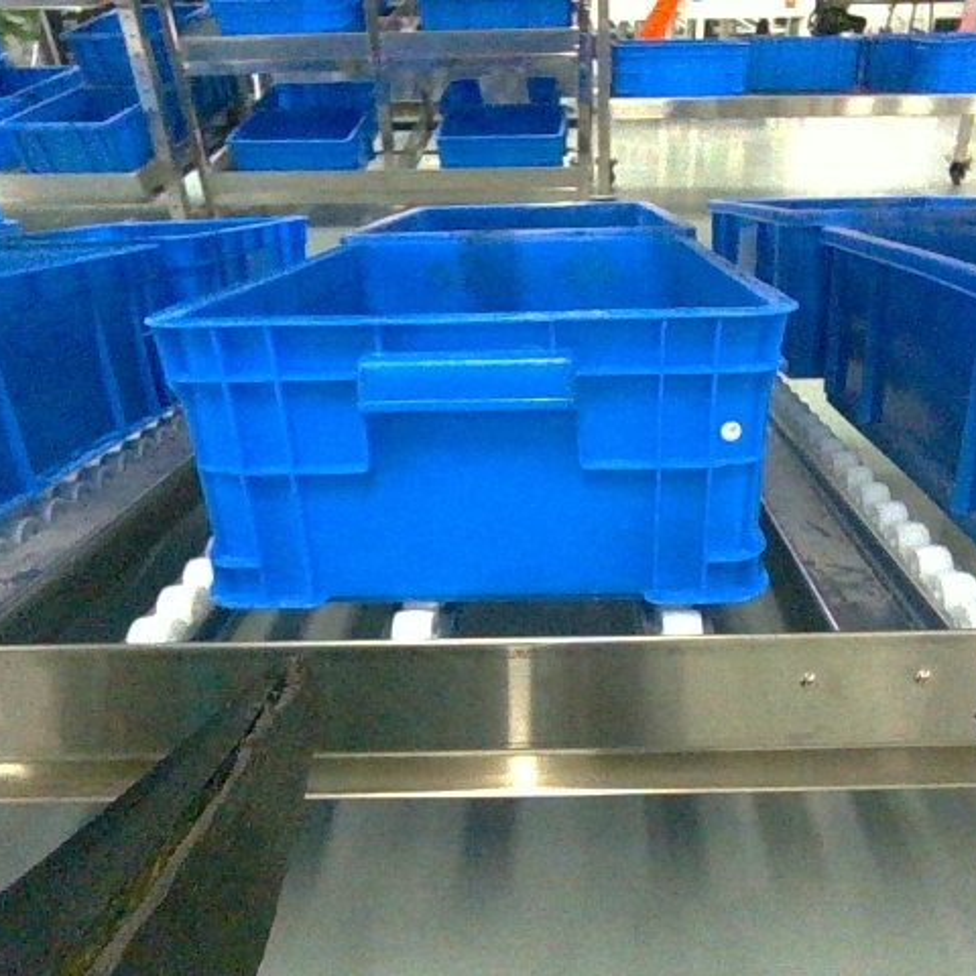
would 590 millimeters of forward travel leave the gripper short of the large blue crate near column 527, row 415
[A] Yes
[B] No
B
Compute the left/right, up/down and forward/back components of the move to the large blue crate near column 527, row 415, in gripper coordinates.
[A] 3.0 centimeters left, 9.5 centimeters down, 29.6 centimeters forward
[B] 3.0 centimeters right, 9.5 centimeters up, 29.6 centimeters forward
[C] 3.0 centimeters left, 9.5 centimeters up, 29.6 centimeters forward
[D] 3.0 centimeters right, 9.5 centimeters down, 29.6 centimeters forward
A
